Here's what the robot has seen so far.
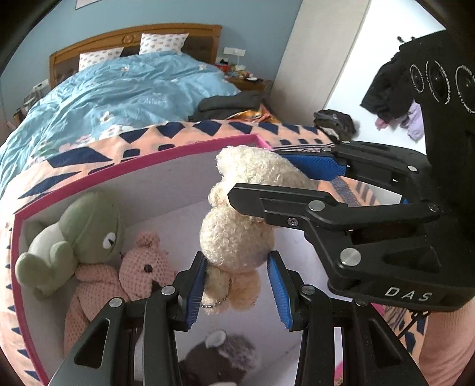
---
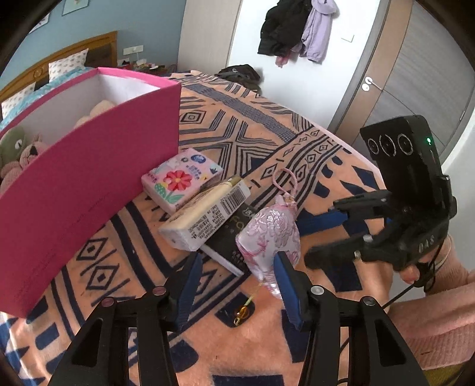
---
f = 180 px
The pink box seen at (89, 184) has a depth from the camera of 11.1 cm.
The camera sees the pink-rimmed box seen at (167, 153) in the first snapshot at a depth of 15.4 cm.
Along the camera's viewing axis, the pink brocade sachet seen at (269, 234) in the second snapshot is 12.3 cm out.
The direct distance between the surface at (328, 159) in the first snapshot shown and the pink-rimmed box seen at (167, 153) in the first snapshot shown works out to 13.4 cm.
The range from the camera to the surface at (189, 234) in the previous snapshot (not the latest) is 22.3 cm.
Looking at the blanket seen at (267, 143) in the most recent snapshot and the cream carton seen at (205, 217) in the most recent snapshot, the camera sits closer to the cream carton.
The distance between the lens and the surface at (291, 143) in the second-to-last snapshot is 40.7 cm.
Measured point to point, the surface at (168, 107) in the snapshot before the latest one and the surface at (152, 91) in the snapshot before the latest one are 18.7 cm apart.
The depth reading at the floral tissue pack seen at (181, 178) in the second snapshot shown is 17.1 cm.
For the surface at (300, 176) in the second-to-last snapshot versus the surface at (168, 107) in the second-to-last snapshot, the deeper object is the surface at (168, 107) in the second-to-last snapshot.
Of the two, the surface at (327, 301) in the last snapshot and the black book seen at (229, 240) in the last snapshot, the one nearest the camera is the surface at (327, 301) in the last snapshot.
